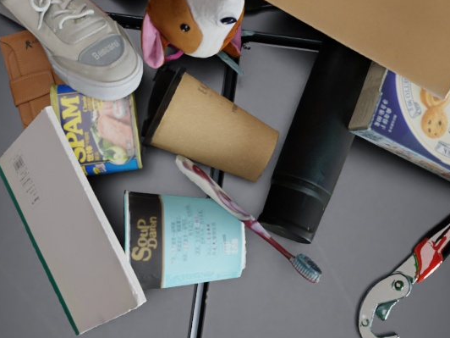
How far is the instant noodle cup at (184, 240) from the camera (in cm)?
79.3
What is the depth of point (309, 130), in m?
0.782
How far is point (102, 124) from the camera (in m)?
0.776
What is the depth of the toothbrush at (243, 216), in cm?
76.0
